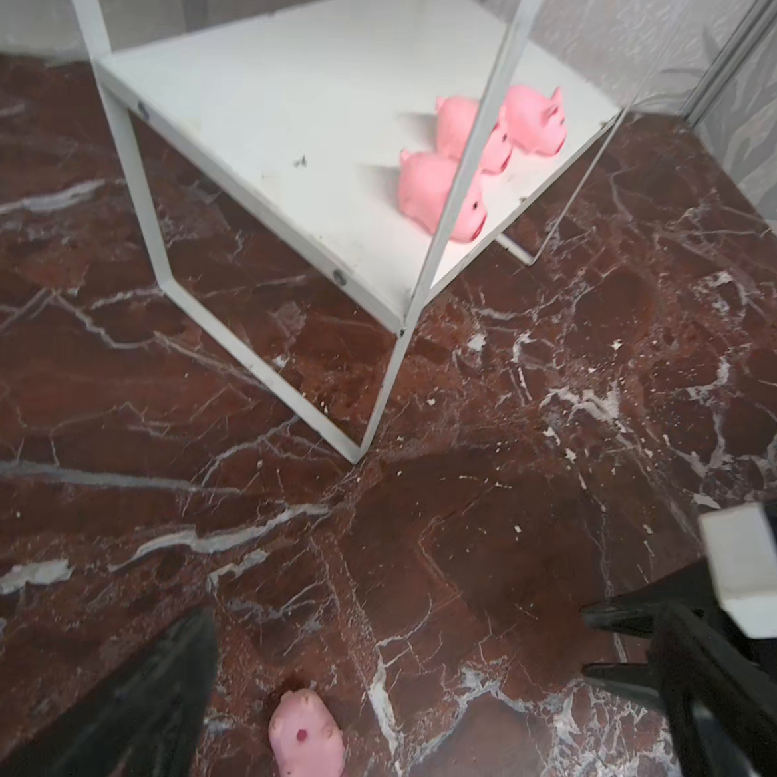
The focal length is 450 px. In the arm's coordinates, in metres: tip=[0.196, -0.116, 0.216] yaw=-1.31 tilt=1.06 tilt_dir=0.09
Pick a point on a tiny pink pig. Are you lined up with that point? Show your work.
Tiny pink pig: pixel (428, 171)
Where the gripper would land if it went straight down: (329, 666)
Gap right in the picture ≈ 0.007 m
Gap up in the picture ≈ 0.179 m
Picture right, in the arm's axes = (cos(yaw), sin(yaw)) = (cos(-1.31), sin(-1.31)) = (0.258, -0.966)
Picture up, in the arm's axes = (-sin(yaw), cos(yaw)) = (0.966, 0.258)
Move = gap right * picture right + gap up * picture up = 0.007 * (0.258, -0.966) + 0.179 * (0.966, 0.258) = (0.175, 0.039) m
New position = tip + move = (0.196, -0.116) + (0.175, 0.039) = (0.371, -0.077) m
Length of the move = sqrt(0.175^2 + 0.039^2) = 0.179 m
Lined up (within 0.02 m)? 0.179 >= 0.02, so no
